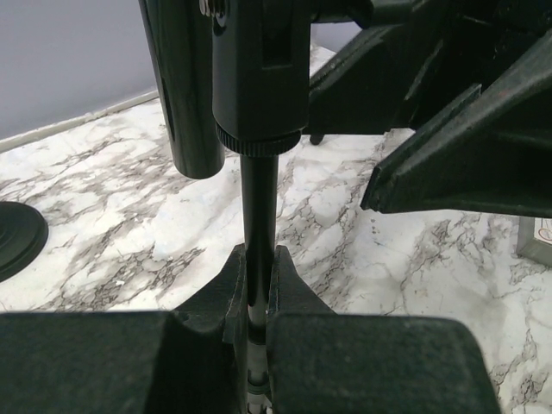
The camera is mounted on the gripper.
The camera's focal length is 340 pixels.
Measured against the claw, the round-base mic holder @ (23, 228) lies left.
